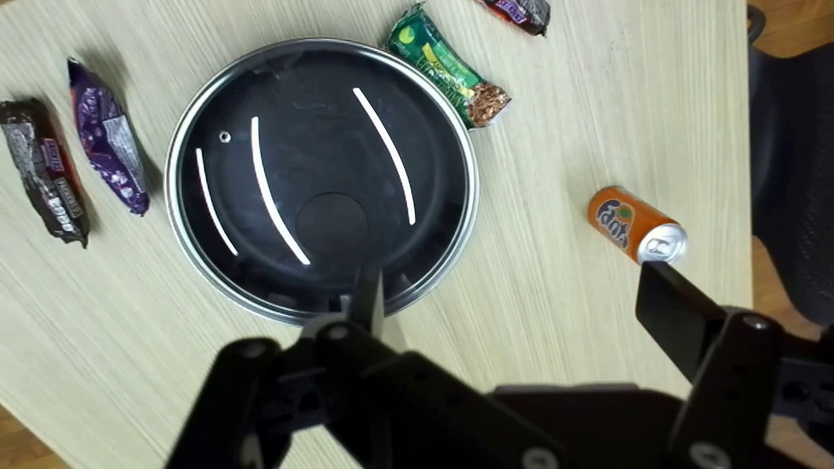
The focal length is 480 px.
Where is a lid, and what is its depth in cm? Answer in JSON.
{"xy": [322, 183], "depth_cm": 49.0}
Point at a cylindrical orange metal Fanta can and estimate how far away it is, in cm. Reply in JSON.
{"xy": [649, 236], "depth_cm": 45.6}
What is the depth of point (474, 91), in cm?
45.1
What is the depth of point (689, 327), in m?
0.131
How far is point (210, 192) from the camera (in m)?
0.460
